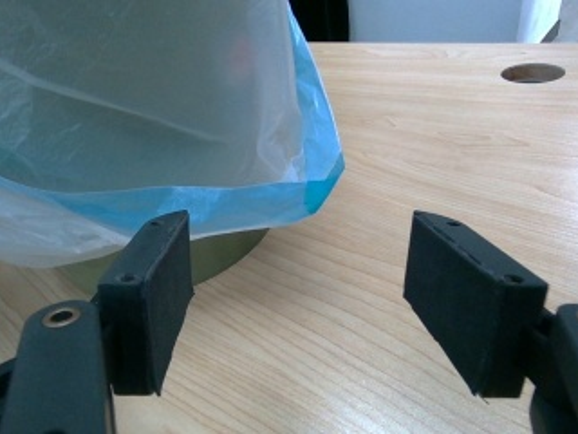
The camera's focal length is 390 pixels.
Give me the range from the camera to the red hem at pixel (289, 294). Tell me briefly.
This photo doesn't show any red hem.
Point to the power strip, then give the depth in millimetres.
I can't see the power strip here.
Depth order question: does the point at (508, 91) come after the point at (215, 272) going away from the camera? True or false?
true
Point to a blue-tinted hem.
(244, 199)
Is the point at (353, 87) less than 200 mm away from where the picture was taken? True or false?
false
